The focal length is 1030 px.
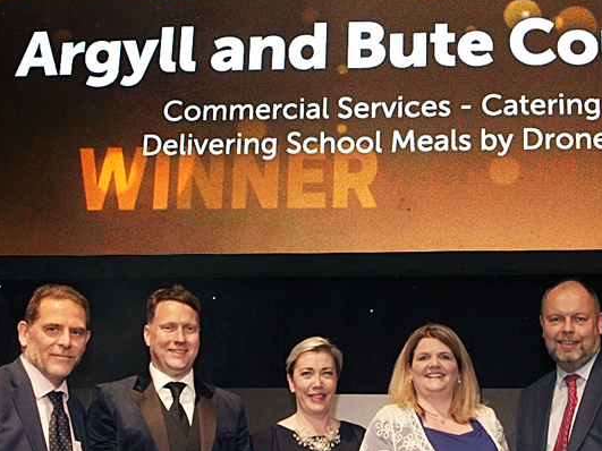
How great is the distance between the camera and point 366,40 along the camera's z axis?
169 inches

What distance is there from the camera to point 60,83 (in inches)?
176

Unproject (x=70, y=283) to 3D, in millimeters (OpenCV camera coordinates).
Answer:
(-1019, 265, 4746)

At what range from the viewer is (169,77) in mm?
4394

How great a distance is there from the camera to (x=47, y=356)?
11.3ft

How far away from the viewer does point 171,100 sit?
4356 millimetres

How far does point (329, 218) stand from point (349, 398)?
1035 mm

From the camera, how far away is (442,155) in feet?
13.4

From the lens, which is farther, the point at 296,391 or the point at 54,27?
the point at 54,27

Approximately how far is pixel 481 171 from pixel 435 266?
1.42ft

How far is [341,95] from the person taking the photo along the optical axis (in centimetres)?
423

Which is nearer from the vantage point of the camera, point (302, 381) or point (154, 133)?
point (302, 381)

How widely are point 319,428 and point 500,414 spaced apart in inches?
48.6

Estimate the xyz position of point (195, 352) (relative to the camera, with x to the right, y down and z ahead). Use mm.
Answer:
(-358, 440, 3587)

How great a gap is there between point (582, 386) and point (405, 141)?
1289 millimetres

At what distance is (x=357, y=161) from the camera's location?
13.6 ft

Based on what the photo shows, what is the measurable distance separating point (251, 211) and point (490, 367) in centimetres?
133

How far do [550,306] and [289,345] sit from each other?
1630 millimetres

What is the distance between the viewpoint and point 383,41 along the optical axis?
4274 mm

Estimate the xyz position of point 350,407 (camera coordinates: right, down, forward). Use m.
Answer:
(0.23, 0.84, 4.71)

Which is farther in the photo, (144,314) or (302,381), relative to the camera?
(144,314)
